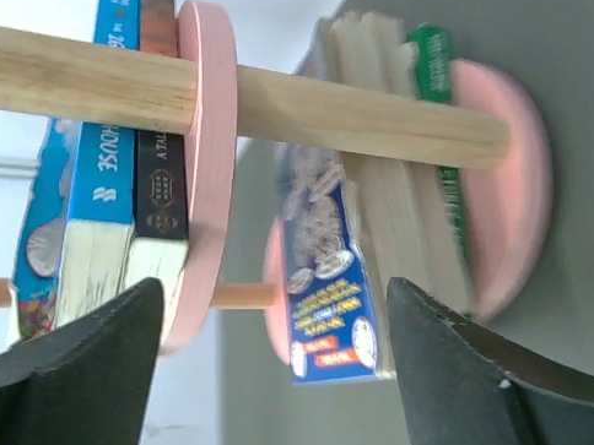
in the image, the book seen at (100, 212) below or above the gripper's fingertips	Above.
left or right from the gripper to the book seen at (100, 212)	Left.
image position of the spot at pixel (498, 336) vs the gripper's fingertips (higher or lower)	Lower.
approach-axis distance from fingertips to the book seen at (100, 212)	3.0cm.
